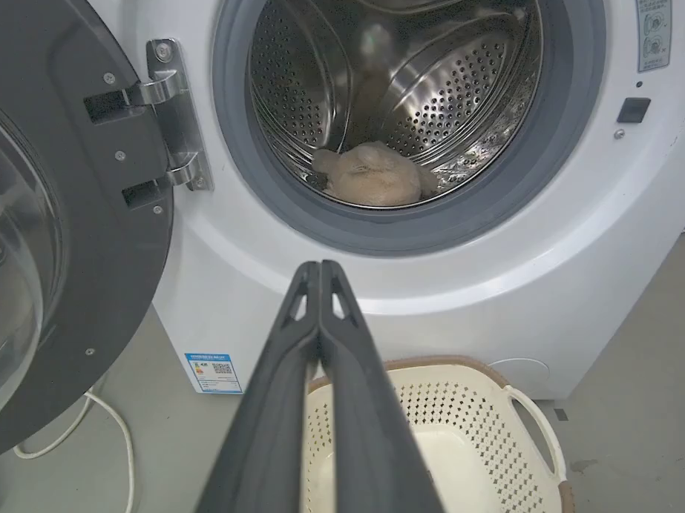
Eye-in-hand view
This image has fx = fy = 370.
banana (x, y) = No banana in view.
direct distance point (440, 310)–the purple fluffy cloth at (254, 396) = Purple fluffy cloth not visible.
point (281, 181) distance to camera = 38.8 cm.
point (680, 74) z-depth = 29.4 cm.
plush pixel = (375, 176)
